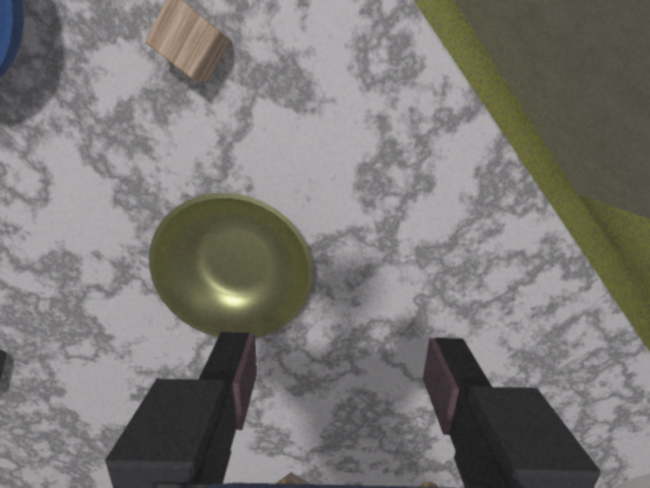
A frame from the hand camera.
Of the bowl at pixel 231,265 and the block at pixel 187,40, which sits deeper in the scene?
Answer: The bowl is farther.
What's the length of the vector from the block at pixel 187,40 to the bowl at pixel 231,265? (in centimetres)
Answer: Just about 13.2 centimetres.
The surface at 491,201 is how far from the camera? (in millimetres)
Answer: 223 millimetres, roughly.
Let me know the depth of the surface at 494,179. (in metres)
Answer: Depth: 0.217 metres.
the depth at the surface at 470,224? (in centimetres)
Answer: Approximately 22.8 centimetres.
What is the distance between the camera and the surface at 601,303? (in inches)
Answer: Roughly 9.9 inches.
